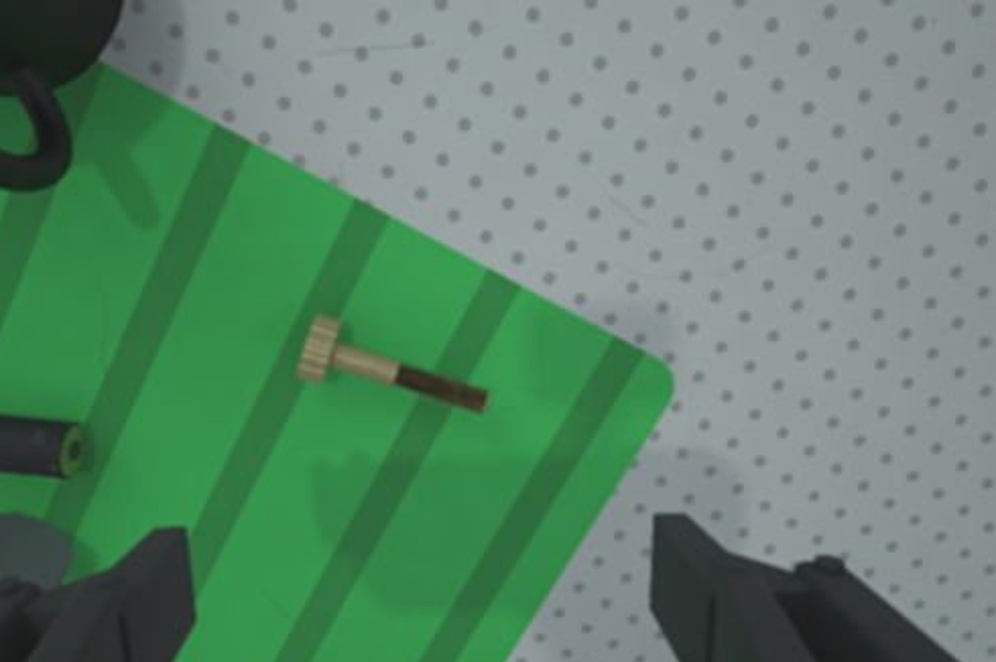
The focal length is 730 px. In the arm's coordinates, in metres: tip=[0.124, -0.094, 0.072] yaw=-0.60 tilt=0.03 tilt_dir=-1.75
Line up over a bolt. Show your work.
Bolt: at (381, 368)
Going straight down, the gripper lands at: (420, 385)
Offset right in the image ≈ -0.014 m
Offset up in the image ≈ 0.011 m
Image right, in the arm's axes = (cos(yaw), sin(yaw)) = (cos(-0.60), sin(-0.60)) = (0.825, -0.565)
Image up, in the arm's axes = (-sin(yaw), cos(yaw)) = (0.565, 0.825)
Move = offset right × image right + offset up × image up = -0.014 × (0.825, -0.565) + 0.011 × (0.565, 0.825) = (-0.005, 0.017) m
Goal = tip + move = (0.124, -0.094) + (-0.005, 0.017) = (0.119, -0.077) m
Length of the move = √((-0.005)² + 0.017²) = 0.018 m
Lined up before moving (within 0.02 m)? 0.018 < 0.02, so yes
